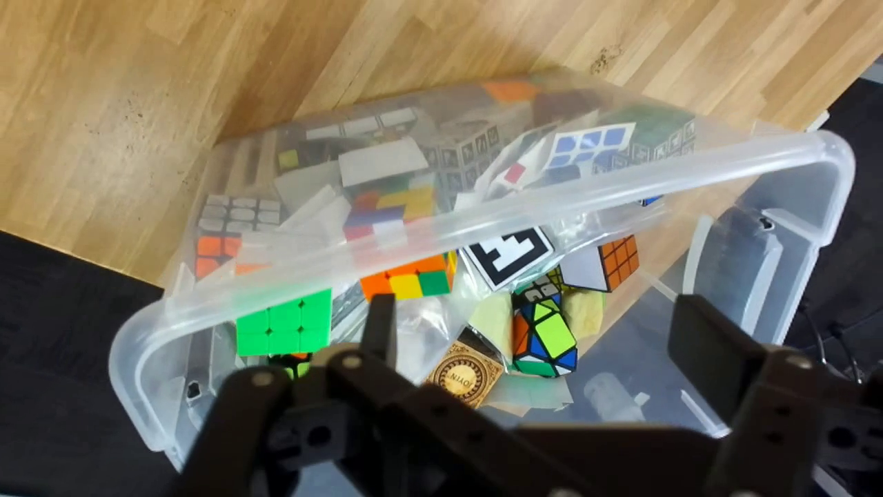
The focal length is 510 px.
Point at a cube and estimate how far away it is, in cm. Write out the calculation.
Pixel: (543, 351)
Endpoints: (528, 304), (551, 377)
Apparent size = √((551 - 528)² + (377 - 304)²) = 77 px
Physical size ≈ 7.6 cm
Distance from the camera = focal length · physical size / apparent size = 510 · 7.6 / 77 = 50.3 cm
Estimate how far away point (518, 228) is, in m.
0.253
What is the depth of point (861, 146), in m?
1.976
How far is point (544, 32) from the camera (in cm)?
48.8
